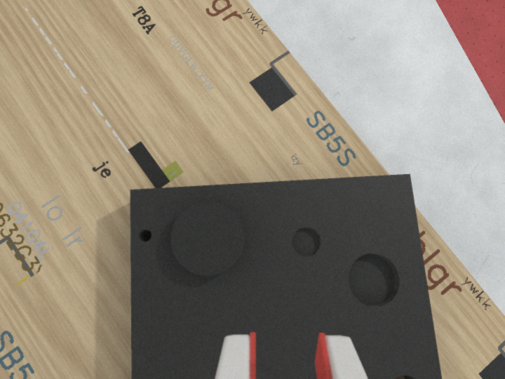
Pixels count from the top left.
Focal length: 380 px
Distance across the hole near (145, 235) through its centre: 0.3 inches
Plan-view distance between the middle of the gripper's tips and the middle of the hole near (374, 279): 2.8 inches
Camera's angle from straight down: 12°
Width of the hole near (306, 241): 0.7 inches
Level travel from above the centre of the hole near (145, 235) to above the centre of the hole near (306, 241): 3.8 inches
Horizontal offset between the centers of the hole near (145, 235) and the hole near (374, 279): 5.5 inches
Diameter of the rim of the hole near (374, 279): 1.2 inches
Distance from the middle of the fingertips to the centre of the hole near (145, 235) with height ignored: 3.1 inches
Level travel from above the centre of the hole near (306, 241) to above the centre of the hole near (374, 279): 1.8 inches
